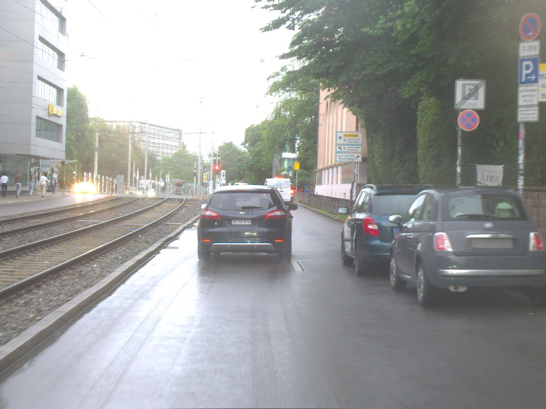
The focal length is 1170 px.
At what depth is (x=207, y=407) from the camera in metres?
7.96

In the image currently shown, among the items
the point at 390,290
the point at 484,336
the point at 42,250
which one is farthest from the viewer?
the point at 42,250

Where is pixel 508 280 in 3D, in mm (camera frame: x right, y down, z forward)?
(2809, 903, 14018)

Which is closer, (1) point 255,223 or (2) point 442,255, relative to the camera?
(2) point 442,255

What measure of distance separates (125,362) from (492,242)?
5.78 metres

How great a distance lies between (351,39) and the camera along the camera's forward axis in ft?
115

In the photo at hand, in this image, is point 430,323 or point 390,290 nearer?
point 430,323

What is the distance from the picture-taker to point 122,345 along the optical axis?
1101 cm

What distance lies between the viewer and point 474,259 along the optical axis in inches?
554

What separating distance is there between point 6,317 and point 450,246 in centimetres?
534

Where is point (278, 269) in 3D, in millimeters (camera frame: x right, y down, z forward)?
(106, 1184, 21332)

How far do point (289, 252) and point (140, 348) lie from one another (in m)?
11.7

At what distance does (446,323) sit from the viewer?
13.2 meters

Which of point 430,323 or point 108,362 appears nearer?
point 108,362

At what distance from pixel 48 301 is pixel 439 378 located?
657 cm

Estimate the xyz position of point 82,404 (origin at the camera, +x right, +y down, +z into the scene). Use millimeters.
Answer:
(-1317, 1375, 8072)

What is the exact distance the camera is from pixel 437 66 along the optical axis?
3070 centimetres

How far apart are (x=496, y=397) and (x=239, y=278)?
390 inches

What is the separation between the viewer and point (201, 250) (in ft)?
71.3

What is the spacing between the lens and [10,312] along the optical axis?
13.0 metres

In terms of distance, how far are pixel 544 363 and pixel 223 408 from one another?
134 inches

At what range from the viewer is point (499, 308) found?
14.1m

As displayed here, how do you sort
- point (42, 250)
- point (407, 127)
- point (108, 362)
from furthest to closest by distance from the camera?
point (407, 127) → point (42, 250) → point (108, 362)
